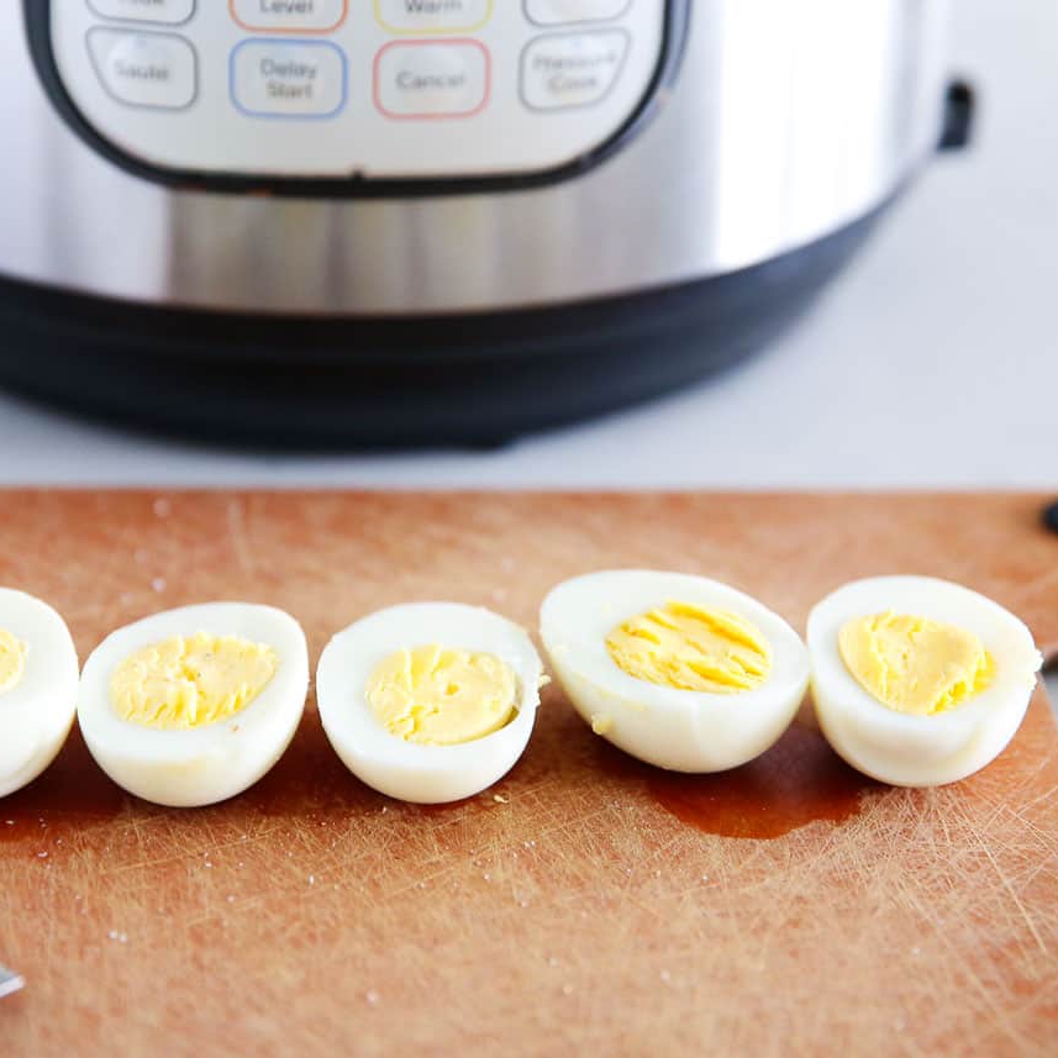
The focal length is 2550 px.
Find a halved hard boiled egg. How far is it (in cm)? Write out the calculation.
Location: (673, 667)
Opposite edges: (542, 616), (798, 709)
Span in the image = sqrt((798 - 542)**2 + (709 - 616)**2) = 272 px
True span ~ 5.5 cm
Distance = focal length * true span / span in the image = 2550 * 5.5 / 272 = 51.6 cm
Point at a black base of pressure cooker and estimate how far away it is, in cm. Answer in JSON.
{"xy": [326, 349], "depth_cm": 57.1}
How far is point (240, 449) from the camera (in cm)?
63.0
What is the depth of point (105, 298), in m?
0.567
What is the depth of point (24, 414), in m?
0.643
